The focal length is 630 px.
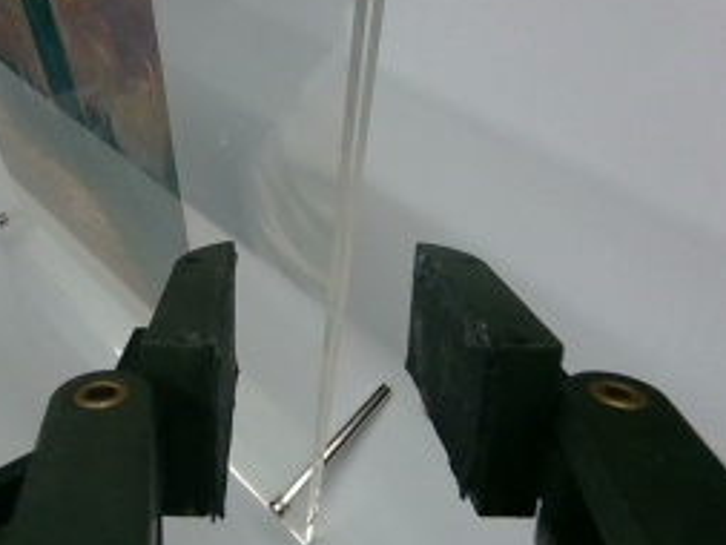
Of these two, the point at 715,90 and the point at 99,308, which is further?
the point at 715,90

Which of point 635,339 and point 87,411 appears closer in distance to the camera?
point 87,411

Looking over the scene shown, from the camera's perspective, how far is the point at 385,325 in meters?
0.290

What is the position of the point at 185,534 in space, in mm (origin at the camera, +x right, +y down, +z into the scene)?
(-72, 106, 247)

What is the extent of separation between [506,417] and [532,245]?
0.240m

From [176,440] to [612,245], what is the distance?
0.887ft

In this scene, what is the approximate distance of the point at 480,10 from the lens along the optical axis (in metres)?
0.393

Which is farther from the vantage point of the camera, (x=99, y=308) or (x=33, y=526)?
(x=99, y=308)

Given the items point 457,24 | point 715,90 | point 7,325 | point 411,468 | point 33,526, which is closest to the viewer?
point 33,526

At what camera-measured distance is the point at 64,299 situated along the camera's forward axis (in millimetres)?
305

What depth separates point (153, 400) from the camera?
0.067m

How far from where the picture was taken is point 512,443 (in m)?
0.079

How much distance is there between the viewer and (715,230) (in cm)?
30.6

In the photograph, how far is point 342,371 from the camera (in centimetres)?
28.0

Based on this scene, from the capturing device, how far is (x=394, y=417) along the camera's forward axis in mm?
269

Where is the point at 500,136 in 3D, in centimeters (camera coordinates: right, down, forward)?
(7.1, -7.2, 34.2)

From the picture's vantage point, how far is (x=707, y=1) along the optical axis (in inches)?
14.85

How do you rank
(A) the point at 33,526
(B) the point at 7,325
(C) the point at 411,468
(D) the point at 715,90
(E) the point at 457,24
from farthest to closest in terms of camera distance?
(E) the point at 457,24, (D) the point at 715,90, (B) the point at 7,325, (C) the point at 411,468, (A) the point at 33,526

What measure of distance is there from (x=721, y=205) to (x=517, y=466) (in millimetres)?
279

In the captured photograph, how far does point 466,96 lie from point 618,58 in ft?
0.279

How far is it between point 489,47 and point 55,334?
0.291 m

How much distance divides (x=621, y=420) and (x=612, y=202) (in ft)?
0.877

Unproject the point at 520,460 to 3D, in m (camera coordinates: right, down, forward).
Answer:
(0.019, 0.023, 0.080)
